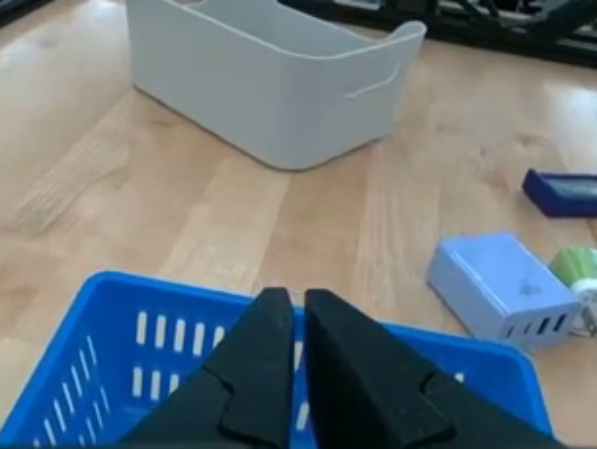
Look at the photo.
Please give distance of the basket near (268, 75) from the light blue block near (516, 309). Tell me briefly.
They're about 0.191m apart.

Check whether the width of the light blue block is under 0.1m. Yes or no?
Yes.

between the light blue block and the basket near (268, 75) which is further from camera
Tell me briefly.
The basket, it's more distant.

